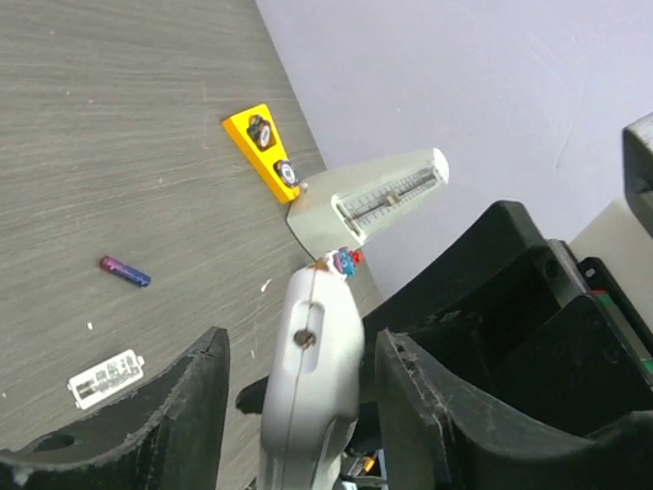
**Tell me the sideways distance I'd have to cover to line up with the purple battery.
[A] 16.4cm left
[B] 16.4cm right**
A

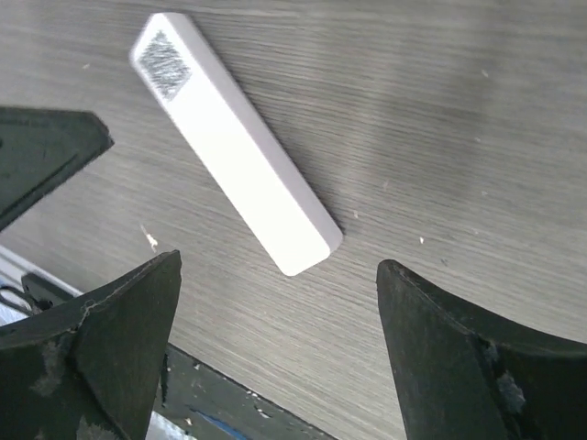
**Tell me the sideways distance I'd have to cover to line up with the white remote control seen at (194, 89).
[A] 4.3cm right
[B] 4.3cm left**
B

